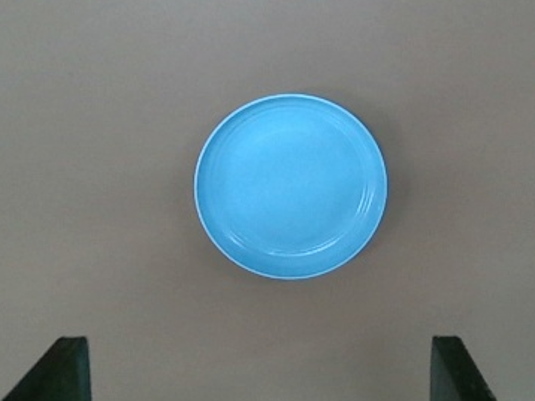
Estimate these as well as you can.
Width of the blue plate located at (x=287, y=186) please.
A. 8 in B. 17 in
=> A. 8 in
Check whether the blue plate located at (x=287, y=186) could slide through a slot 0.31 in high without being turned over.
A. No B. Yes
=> A. No
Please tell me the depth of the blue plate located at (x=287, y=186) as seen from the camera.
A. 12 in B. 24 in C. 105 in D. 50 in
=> B. 24 in
